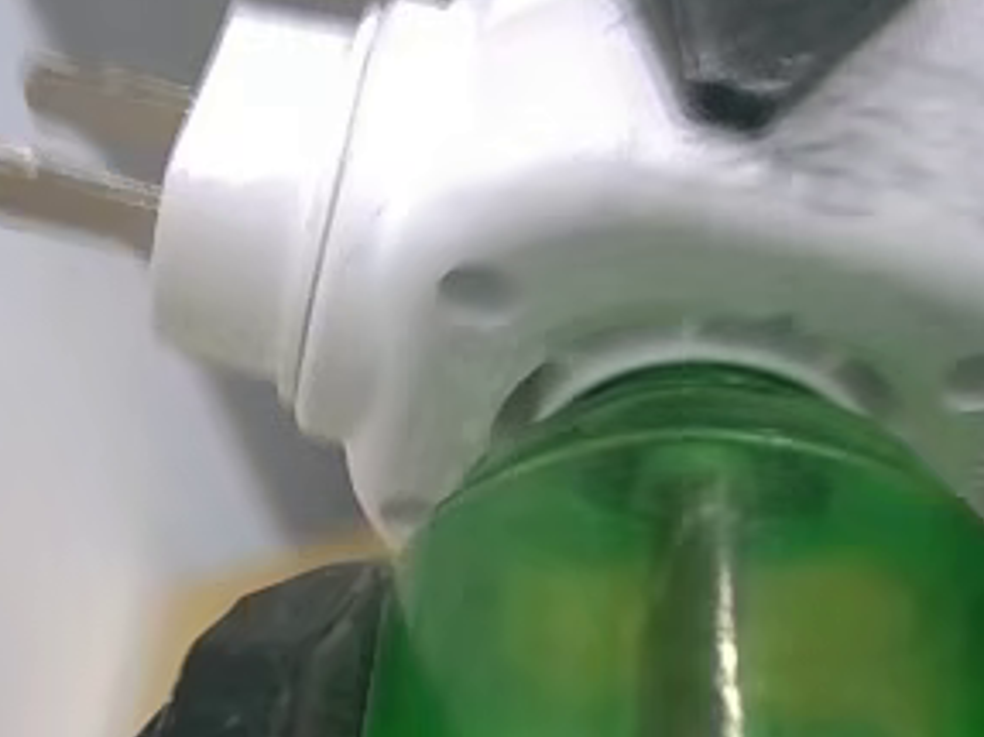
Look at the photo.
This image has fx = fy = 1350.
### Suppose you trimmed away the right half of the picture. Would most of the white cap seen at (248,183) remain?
yes

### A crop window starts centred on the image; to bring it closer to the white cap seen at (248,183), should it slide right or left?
left

